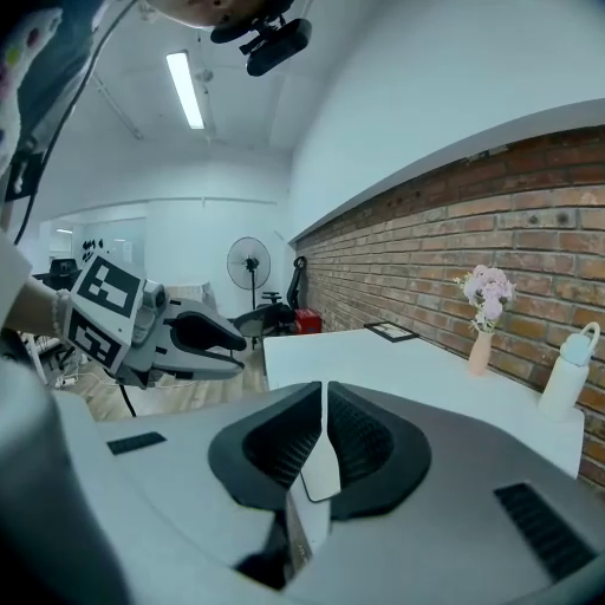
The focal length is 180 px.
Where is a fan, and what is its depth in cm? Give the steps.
Position in the image: (248, 261)
Endpoints: (234, 283), (269, 258)
Size in the image = √((269 - 234)² + (283 - 258)²) = 43 px
Real size ≈ 68.3 cm
Depth = focal length × real size / size in the image = 180 × 68.3 / 43 = 285.9 cm
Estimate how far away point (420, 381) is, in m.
0.416
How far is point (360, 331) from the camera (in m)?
0.792
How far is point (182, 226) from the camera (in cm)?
236.7
